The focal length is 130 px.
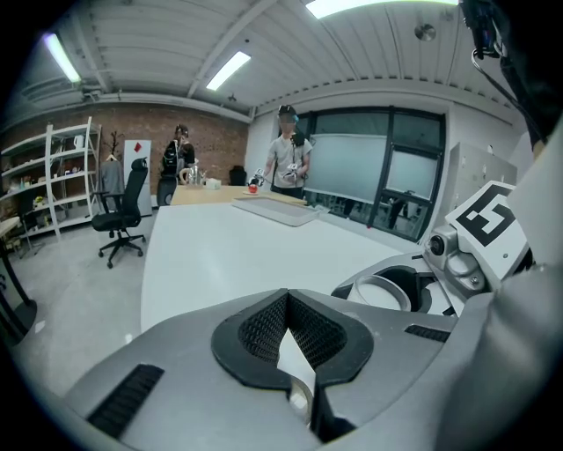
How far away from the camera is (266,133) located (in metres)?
3.069

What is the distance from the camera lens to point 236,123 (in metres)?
3.189

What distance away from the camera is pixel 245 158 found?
3.806m

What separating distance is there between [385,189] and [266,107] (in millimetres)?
3381

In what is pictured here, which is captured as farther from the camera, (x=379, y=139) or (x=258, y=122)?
(x=258, y=122)

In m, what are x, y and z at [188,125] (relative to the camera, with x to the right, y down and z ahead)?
(-2.345, -2.385, 2.366)

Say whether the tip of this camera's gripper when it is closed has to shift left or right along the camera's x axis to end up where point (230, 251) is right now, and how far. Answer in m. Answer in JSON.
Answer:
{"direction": "left", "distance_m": 0.124}

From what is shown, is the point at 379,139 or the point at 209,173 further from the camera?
the point at 209,173

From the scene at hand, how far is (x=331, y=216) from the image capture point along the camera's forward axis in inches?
99.38

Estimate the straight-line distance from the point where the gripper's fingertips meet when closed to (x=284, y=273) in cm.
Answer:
12.8

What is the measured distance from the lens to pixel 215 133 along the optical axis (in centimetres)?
290.6

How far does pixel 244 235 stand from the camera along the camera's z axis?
34.9cm

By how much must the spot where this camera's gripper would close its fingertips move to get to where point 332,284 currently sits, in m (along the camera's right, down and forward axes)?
(0.074, 0.054, 0.108)

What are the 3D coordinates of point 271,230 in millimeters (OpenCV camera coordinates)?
(-44, 20, 411)

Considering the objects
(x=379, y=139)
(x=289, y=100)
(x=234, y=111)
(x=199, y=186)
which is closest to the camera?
(x=199, y=186)

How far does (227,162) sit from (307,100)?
2.619m

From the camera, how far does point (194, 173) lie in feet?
3.324

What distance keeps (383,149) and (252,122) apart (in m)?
3.543

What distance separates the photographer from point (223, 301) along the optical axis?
15.3 cm

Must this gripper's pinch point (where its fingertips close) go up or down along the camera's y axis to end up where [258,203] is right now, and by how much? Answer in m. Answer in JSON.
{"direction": "up", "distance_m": 0.165}

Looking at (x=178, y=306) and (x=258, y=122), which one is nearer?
(x=178, y=306)

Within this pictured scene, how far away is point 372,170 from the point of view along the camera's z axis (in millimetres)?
2025

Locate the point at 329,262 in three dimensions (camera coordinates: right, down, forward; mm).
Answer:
(99, 86, 286)

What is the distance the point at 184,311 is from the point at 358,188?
8.895ft

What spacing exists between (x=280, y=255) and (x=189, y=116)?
4.040 metres

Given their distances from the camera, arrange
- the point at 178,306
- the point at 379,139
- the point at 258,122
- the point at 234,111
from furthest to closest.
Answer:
the point at 258,122 > the point at 234,111 > the point at 379,139 > the point at 178,306

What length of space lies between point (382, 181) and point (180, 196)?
2584mm
